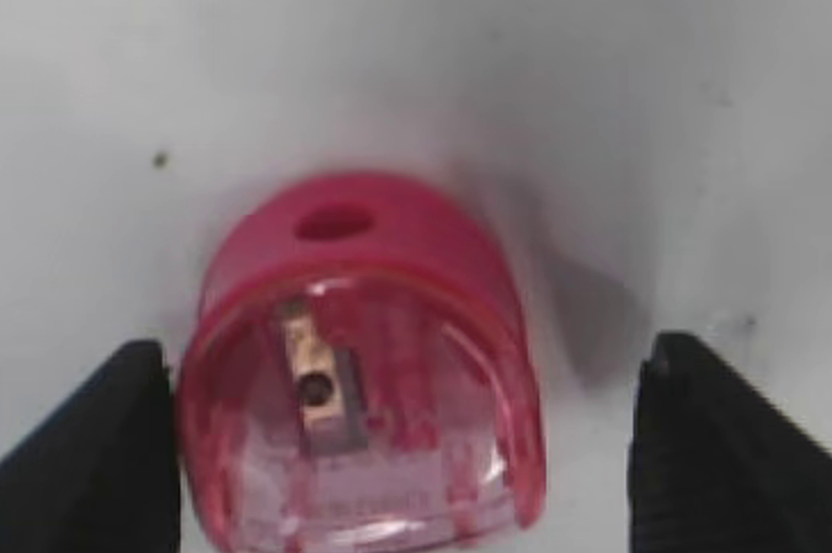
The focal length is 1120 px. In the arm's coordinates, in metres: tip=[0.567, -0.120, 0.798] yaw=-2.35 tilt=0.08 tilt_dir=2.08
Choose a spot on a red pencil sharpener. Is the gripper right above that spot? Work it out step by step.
Red pencil sharpener: at (362, 396)
Going straight down, the gripper lands at: (397, 369)
Error right in the image: about -0.003 m
Error up in the image: about 0.006 m (measured parallel to the ground, though from here the point appears below the landing spot)
Image right, in the arm's axes = (cos(yaw), sin(yaw)) = (cos(-2.35), sin(-2.35)) = (-0.703, -0.711)
Image up, in the arm's axes = (-sin(yaw), cos(yaw)) = (0.711, -0.703)
Move = error right * image right + error up * image up = -0.003 * (-0.703, -0.711) + 0.006 * (0.711, -0.703) = (0.006, -0.002) m
New position = tip + move = (0.567, -0.120) + (0.006, -0.002) = (0.573, -0.122) m
Length of the move = sqrt(0.006^2 + (-0.002)^2) = 0.006 m
Lined up (within 0.02 m)? 0.006 < 0.02, so yes
